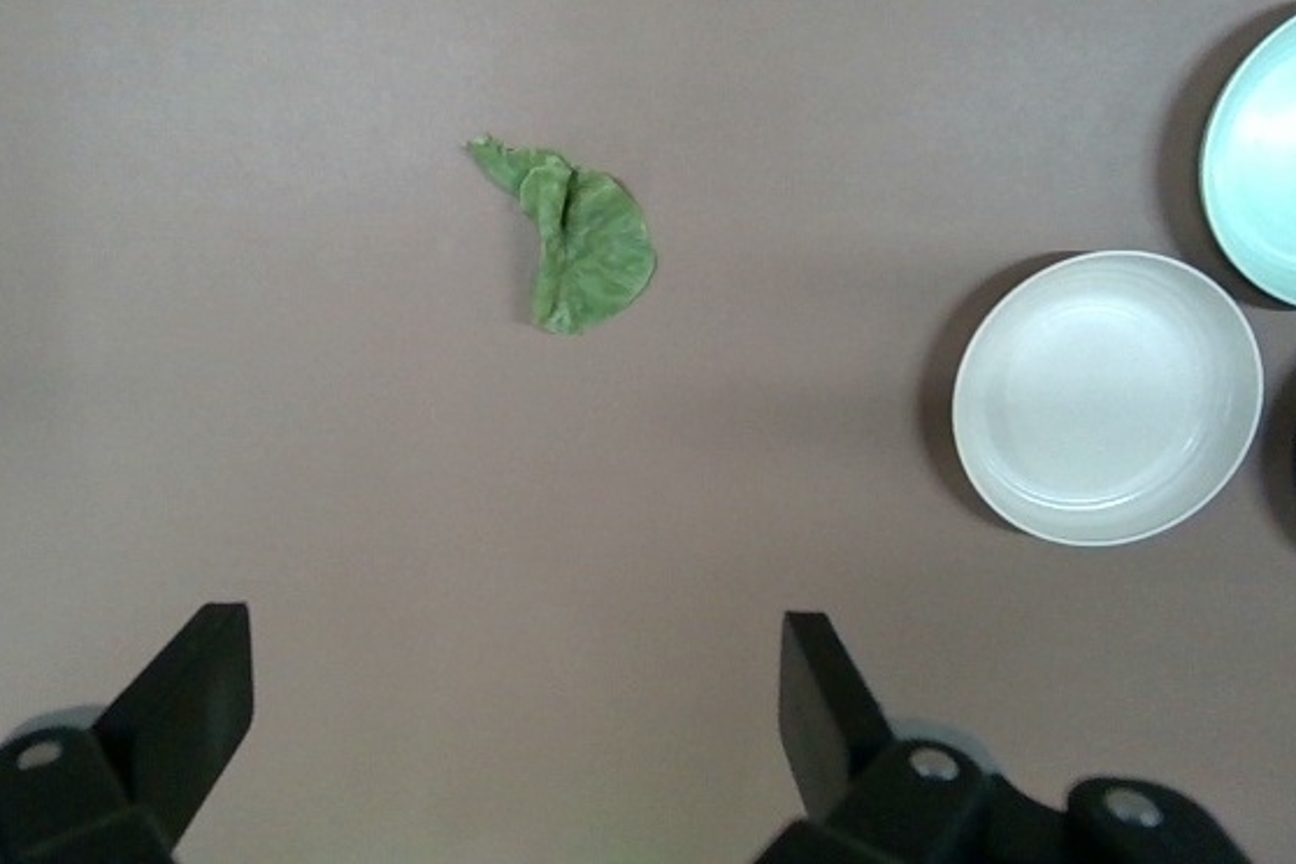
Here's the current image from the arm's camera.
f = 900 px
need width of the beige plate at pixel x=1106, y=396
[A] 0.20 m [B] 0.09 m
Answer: A
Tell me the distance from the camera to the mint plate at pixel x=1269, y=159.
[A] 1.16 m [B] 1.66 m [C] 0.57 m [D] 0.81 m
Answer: C
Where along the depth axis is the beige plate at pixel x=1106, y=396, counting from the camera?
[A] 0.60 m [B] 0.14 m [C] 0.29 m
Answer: A
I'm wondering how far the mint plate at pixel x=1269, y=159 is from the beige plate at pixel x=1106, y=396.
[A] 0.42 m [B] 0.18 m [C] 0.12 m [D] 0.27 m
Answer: B
